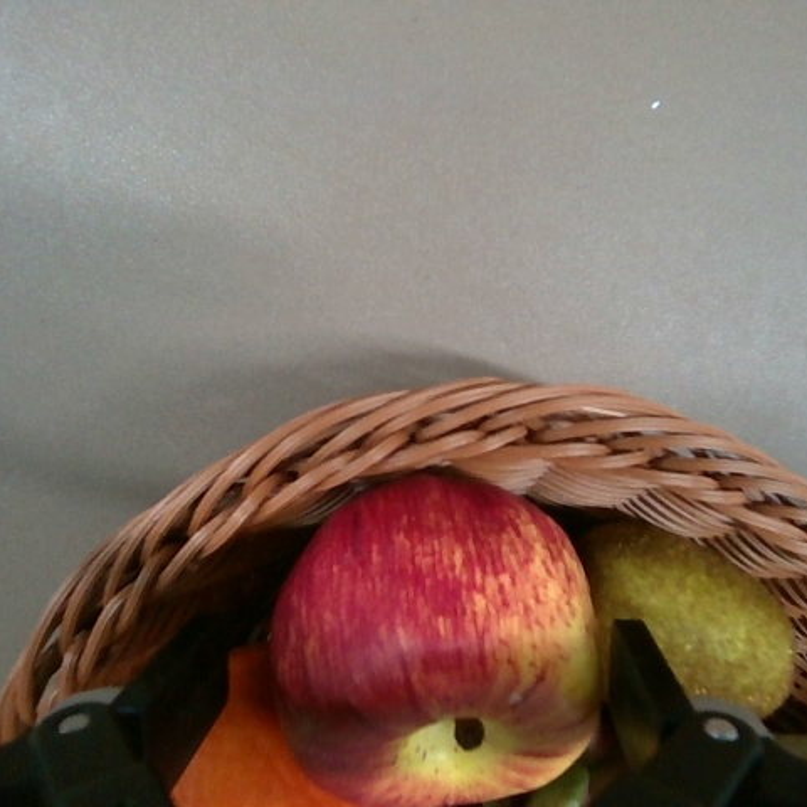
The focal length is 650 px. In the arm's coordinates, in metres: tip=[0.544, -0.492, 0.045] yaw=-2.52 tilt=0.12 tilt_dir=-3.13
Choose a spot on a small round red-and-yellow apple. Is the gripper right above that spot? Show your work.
Small round red-and-yellow apple: at (434, 648)
Going straight down, the gripper lands at: (420, 657)
Error right in the picture ~ 0.002 m
Error up in the picture ~ 0.027 m
Picture right, in the arm's axes = (cos(yaw), sin(yaw)) = (cos(-2.52), sin(-2.52)) = (-0.813, -0.582)
Picture up, in the arm's axes = (-sin(yaw), cos(yaw)) = (0.582, -0.813)
Move = error right * picture right + error up * picture up = 0.002 * (-0.813, -0.582) + 0.027 * (0.582, -0.813) = (0.014, -0.023) m
Goal = tip + move = (0.544, -0.492) + (0.014, -0.023) = (0.558, -0.515) m
Length of the move = sqrt(0.014**2 + (-0.023)**2) = 0.027 m
Lined up (within 0.02 m)? 0.027 >= 0.02, so no
